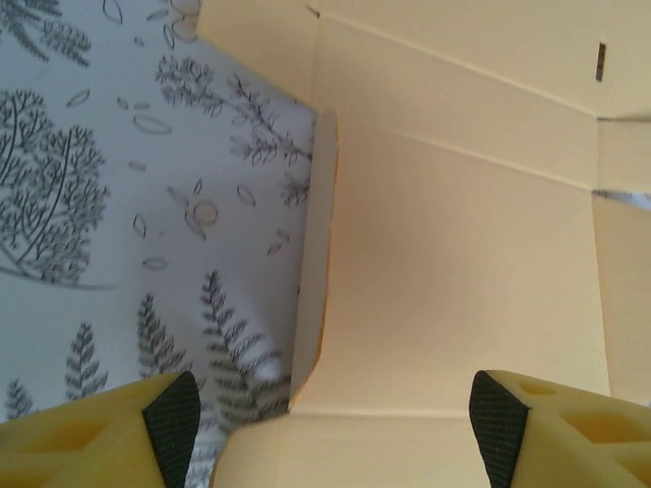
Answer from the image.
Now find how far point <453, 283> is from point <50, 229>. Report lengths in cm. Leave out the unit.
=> 13.3
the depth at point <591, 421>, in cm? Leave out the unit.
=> 7.0
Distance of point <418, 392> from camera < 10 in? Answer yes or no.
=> Yes.
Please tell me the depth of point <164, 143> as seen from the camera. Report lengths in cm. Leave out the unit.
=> 12.4
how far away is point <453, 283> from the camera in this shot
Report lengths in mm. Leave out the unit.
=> 150
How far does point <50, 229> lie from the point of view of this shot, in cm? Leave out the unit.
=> 11.1
